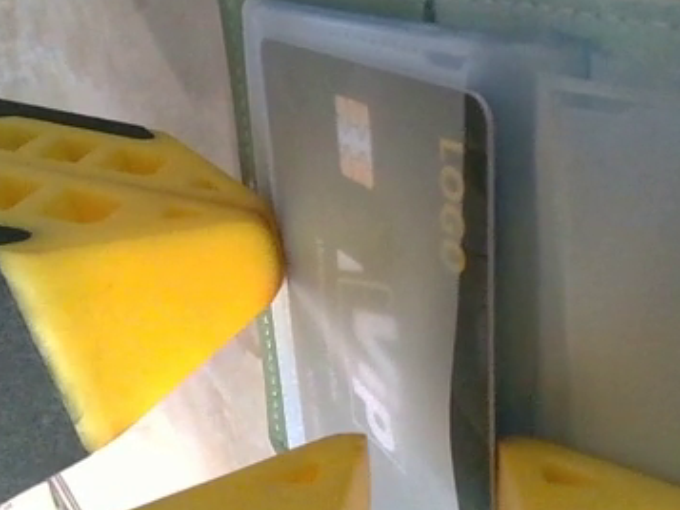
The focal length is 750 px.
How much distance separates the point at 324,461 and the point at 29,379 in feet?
0.170

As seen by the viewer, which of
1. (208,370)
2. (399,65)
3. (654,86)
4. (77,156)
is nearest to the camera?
(654,86)

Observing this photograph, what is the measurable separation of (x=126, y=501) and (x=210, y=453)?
0.195 metres

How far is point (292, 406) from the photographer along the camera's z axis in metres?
0.146

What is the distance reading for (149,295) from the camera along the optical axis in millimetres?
115

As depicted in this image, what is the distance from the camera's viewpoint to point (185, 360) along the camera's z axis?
0.398 ft

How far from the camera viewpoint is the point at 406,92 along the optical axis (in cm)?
8.8

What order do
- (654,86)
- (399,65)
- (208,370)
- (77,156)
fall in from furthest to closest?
1. (208,370)
2. (77,156)
3. (399,65)
4. (654,86)

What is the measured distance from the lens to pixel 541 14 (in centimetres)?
7.7

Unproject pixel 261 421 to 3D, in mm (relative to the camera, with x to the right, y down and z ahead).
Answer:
(-19, 41, 196)

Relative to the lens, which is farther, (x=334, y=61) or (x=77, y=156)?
(x=77, y=156)

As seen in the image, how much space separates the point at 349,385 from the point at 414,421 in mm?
17

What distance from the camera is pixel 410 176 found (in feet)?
0.300

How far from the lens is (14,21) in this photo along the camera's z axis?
29.7 cm

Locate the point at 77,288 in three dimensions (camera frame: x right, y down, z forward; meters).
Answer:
(-0.036, 0.004, 0.108)

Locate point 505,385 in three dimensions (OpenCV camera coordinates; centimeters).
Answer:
(2.1, 1.6, 9.4)

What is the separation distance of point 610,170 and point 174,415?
22.2cm

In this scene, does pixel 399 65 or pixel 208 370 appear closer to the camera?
pixel 399 65

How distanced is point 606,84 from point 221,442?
18.4 centimetres

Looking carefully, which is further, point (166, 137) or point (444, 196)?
point (166, 137)

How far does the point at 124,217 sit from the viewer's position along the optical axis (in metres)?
0.117

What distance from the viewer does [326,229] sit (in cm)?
11.3

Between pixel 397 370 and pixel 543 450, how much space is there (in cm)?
2.7
